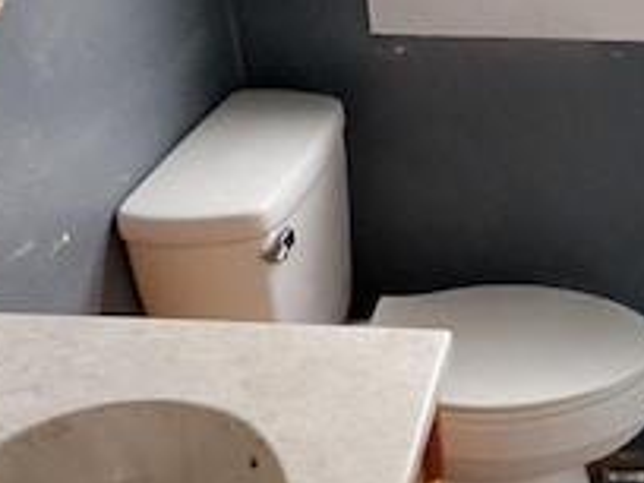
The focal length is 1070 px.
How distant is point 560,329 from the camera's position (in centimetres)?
162

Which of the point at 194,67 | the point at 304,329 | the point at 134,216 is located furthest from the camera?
the point at 194,67

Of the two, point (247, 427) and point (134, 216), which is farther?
point (134, 216)

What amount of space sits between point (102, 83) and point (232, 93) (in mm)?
397

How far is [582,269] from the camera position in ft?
5.87

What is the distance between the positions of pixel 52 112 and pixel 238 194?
0.23 meters

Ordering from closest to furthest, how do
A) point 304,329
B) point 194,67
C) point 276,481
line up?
point 276,481, point 304,329, point 194,67

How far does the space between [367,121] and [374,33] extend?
5.9 inches

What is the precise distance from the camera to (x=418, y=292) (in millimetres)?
1901

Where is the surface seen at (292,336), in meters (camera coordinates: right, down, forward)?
(-0.02, 0.09, 1.05)

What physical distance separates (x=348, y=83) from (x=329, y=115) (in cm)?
11

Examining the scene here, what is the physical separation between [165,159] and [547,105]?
584 millimetres

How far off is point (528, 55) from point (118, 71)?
607mm

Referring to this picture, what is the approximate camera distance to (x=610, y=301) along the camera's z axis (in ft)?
5.67

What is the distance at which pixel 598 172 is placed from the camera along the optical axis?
5.58ft

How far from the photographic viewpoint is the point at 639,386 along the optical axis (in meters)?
1.51

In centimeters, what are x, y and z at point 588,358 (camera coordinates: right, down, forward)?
(39, 17, 154)

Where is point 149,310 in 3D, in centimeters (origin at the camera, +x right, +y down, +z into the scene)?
(-21, 9, 144)

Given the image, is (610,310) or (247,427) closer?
(247,427)

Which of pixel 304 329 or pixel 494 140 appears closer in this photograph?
pixel 304 329

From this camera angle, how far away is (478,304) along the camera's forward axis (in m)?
1.71

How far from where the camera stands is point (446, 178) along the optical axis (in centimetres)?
178

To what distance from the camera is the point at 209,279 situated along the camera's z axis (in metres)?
1.38
